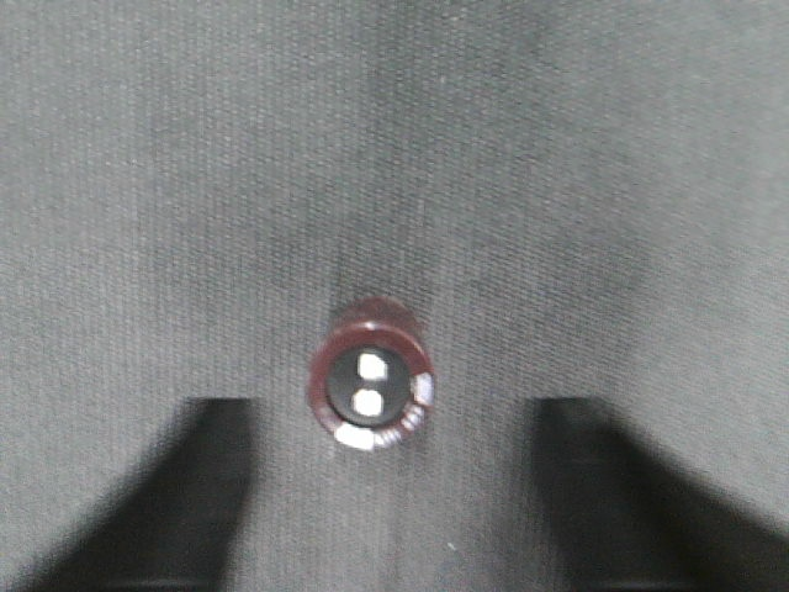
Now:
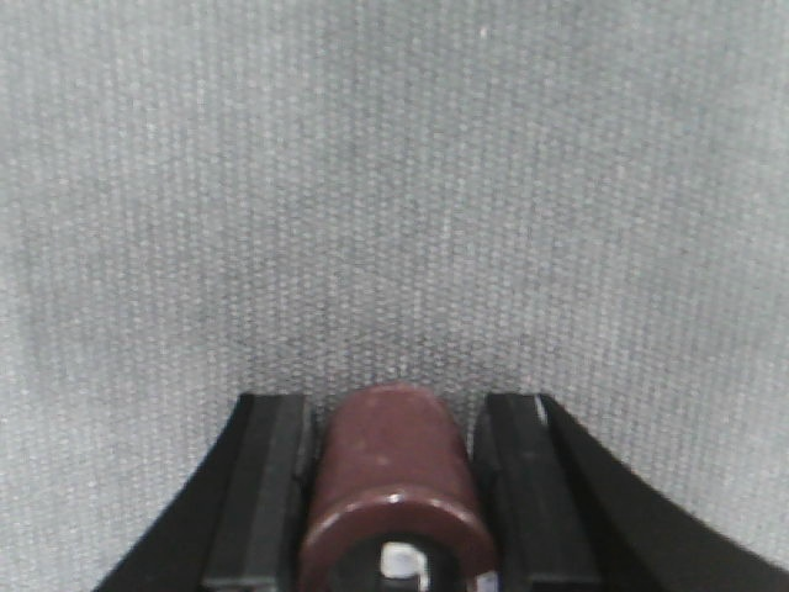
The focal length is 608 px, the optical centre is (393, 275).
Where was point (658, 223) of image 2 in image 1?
[560, 204]
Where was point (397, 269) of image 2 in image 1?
[388, 234]
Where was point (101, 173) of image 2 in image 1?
[193, 168]
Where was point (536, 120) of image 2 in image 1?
[478, 135]
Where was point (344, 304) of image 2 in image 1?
[352, 258]
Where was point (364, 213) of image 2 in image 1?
[366, 196]
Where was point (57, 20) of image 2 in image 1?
[170, 70]
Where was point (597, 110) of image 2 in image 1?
[516, 129]
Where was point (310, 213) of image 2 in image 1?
[330, 196]
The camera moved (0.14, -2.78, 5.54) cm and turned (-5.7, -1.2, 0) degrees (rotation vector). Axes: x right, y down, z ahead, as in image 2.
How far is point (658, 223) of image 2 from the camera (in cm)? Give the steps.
Same point in image 1: (560, 204)
Lens distortion: small
Without the rotation = (560, 204) rotated by (5.7, 1.2, 0) degrees = (577, 141)
Disparity in y = 141 − 223 = -82 px
Pixels from centre = 141 − 275 = -134 px
Depth = (focal length × move down − pixels from centre × move ahead) / disparity = (608 × (-2.78) − (-134) × 5.54) / (-82) = (-1690.24 − (-742.36)) / (-82) = -947.88 / (-82) = 11.6 cm
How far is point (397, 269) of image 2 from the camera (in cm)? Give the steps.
Same point in image 1: (388, 234)
Lens distortion: small
Without the rotation = (388, 234) rotated by (5.7, 1.2, 0) degrees = (401, 173)
Disparity in y = 173 − 269 = -96 px
Pixels from centre = 173 − 275 = -102 px
Depth = (focal length × move down − pixels from centre × move ahead) / disparity = (608 × (-2.78) − (-102) × 5.54) / (-96) = (-1690.24 − (-565.08)) / (-96) = -1125.16 / (-96) = 11.7 cm
